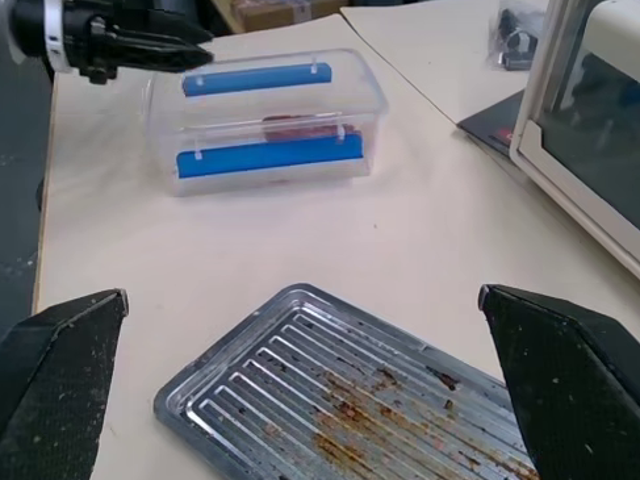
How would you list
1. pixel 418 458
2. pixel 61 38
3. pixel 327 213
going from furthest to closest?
pixel 327 213, pixel 61 38, pixel 418 458

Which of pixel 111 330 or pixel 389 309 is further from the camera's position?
pixel 389 309

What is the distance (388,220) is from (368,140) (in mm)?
67

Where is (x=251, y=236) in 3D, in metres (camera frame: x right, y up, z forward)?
(-0.054, 0.003, 0.411)

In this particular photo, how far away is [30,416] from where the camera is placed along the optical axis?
0.06 metres

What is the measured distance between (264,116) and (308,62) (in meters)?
0.07

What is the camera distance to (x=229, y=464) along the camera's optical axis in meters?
0.25

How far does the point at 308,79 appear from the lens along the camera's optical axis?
52.4 cm

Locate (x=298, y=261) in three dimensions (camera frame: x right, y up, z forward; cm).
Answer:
(-1.6, -1.6, 39.2)

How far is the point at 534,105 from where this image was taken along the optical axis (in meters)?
0.42

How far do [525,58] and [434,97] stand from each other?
0.438 feet

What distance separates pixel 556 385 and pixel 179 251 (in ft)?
1.13

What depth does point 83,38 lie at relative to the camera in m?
0.35

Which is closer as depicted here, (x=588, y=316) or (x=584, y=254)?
(x=588, y=316)

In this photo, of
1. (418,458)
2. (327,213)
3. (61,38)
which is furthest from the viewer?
(327,213)

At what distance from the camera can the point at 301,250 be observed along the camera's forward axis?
0.40 meters

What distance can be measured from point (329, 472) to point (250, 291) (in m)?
0.14

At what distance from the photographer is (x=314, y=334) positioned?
1.073ft

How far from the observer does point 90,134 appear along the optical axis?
0.51m

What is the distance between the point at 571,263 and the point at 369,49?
0.42 m

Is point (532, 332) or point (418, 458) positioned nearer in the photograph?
point (532, 332)

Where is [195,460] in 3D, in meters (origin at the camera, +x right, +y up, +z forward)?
(-0.065, -0.116, 0.263)

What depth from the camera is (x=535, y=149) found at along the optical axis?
41.9 cm
